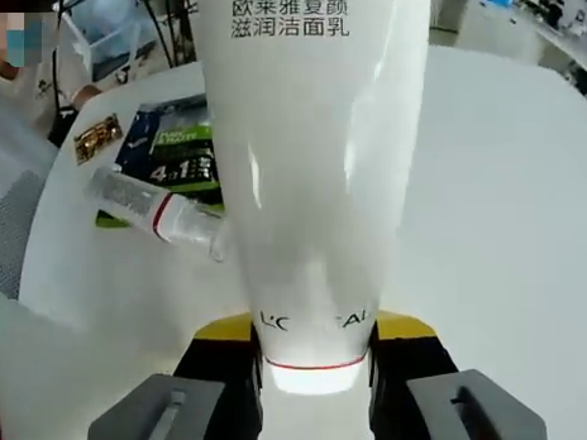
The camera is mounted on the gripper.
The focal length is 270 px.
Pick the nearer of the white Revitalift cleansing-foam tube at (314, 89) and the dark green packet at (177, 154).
The white Revitalift cleansing-foam tube is the nearer one.
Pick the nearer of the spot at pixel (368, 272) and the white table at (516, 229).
The spot at pixel (368, 272) is the nearer one.
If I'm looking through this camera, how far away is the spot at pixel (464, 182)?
Maybe 185 mm.
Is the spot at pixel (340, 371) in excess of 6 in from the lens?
No
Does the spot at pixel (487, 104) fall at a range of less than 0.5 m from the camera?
Yes
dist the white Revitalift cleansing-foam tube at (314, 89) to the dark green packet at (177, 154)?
About 193 mm apart.
